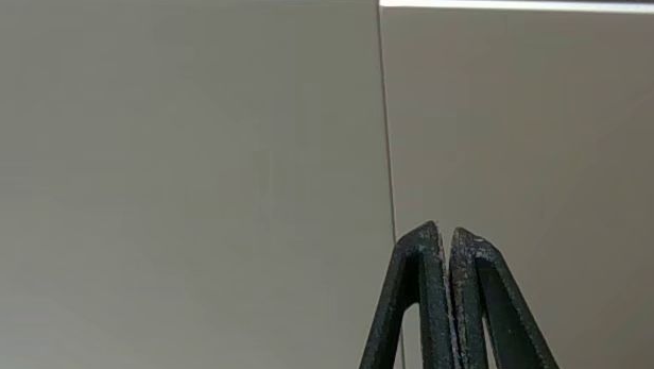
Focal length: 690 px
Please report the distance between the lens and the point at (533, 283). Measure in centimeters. 34.6 cm
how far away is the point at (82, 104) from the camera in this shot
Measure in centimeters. 32.0 cm
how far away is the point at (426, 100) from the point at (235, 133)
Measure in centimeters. 8.8 cm
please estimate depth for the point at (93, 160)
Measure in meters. 0.345 m
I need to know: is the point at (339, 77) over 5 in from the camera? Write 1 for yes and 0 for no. 1
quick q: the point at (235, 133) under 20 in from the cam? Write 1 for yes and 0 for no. 1
